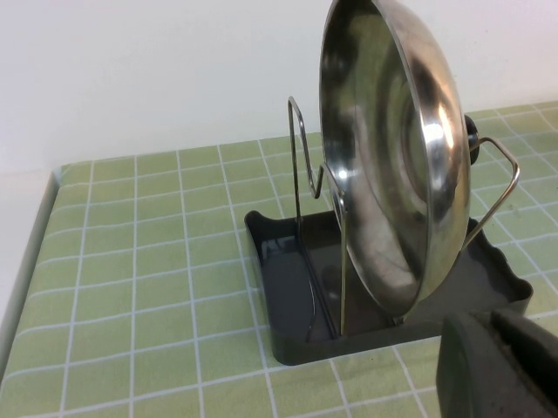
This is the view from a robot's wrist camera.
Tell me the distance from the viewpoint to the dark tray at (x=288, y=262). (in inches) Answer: 18.2 in
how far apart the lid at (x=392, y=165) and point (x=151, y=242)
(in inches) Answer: 9.0 in
